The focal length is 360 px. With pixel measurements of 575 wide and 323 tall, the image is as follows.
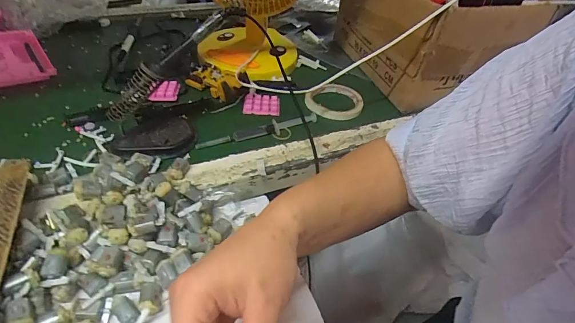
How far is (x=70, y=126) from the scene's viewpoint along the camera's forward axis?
525mm

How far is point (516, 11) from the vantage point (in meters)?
0.541

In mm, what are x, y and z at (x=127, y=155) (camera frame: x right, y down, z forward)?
(-218, -8, 485)

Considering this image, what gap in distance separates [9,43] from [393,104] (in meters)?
0.682

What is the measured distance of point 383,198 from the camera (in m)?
0.357

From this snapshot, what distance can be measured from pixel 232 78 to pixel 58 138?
27.7 cm

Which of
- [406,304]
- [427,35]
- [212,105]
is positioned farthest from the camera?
[406,304]

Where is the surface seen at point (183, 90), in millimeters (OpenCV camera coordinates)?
(-173, -119, 595)

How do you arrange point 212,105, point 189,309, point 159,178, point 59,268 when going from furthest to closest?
point 212,105
point 159,178
point 59,268
point 189,309

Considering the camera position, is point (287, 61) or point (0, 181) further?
point (287, 61)

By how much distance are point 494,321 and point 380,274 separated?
704 mm

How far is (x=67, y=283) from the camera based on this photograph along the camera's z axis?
33.9 centimetres

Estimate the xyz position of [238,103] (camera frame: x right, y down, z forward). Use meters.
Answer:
(-0.083, -0.099, 0.607)

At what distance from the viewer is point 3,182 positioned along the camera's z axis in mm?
370

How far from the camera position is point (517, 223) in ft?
0.785

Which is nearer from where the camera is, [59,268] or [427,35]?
[59,268]

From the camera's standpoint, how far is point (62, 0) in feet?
2.465

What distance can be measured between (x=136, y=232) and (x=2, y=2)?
630 mm

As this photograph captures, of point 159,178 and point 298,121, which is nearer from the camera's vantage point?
point 159,178

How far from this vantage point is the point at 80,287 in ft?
1.147

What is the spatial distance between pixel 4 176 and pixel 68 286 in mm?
142

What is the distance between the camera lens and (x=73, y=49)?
691 millimetres

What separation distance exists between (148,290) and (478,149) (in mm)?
323
